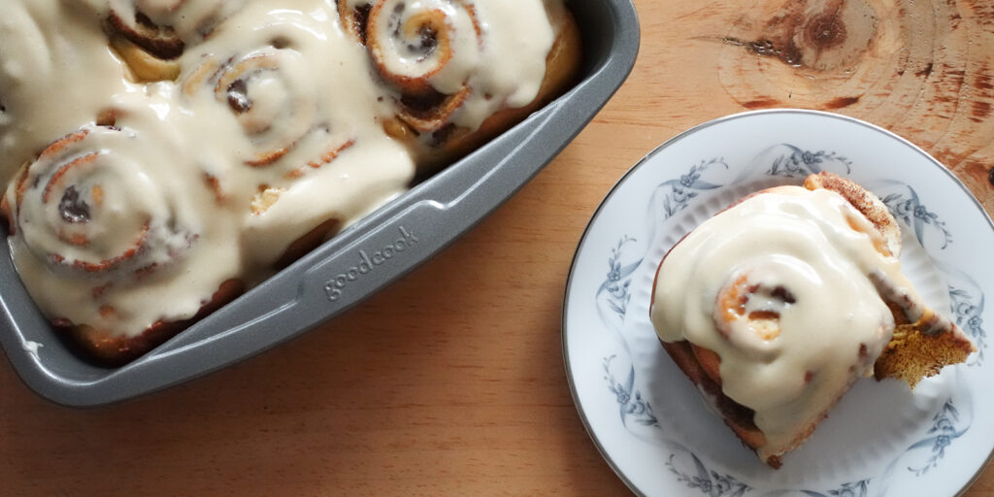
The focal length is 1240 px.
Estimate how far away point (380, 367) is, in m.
0.469
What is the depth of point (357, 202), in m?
0.411
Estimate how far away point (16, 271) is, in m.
0.406
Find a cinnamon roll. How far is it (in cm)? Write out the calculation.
Pixel: (796, 311)
Edge pixels: (656, 328), (915, 292)
Apparent size = sqrt((915 - 656)^2 + (328 - 292)^2) = 261 px
Real size: about 9.0 cm
Distance = focal length * real size / apparent size = 1240 * 9.0 / 261 = 42.8 cm
